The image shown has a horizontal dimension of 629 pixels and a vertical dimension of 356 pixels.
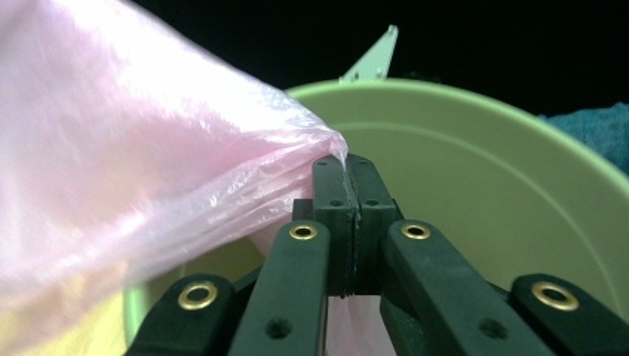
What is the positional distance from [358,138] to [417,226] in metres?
0.16

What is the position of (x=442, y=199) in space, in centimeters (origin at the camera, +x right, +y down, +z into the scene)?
(9.1, 1.5, 22.9)

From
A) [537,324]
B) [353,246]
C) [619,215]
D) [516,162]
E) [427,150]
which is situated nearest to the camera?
[537,324]

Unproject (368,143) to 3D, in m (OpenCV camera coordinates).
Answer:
(0.039, -0.025, 0.230)

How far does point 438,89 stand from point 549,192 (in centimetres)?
8.5

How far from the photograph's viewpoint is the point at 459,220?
225mm

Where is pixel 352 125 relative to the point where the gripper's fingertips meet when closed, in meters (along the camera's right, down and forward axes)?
(0.017, -0.044, 0.111)

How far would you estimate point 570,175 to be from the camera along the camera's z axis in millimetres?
163

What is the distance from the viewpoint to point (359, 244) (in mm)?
83

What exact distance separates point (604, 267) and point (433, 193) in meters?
0.10

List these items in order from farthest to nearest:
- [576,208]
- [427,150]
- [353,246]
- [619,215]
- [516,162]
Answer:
[427,150] → [516,162] → [576,208] → [619,215] → [353,246]

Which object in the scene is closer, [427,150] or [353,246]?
[353,246]

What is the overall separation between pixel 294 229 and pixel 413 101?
163 mm

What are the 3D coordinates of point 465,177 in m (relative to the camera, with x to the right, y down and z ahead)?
(0.100, -0.001, 0.214)

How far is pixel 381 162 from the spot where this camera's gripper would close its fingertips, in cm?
13.0

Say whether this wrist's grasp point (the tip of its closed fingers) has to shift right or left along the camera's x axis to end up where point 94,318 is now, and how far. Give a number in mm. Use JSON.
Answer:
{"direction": "left", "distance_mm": 219}

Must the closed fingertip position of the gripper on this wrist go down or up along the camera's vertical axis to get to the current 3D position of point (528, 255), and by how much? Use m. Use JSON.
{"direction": "down", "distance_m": 0.038}

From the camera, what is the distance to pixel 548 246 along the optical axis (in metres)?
0.17

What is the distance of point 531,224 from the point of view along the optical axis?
0.18m

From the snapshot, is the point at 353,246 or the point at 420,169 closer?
the point at 353,246

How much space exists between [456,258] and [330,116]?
0.544 ft

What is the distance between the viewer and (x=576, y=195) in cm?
16.1

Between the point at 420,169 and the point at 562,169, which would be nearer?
the point at 562,169

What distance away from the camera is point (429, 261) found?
0.06 meters

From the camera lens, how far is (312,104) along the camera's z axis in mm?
210

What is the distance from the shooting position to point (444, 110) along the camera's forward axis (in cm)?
20.4
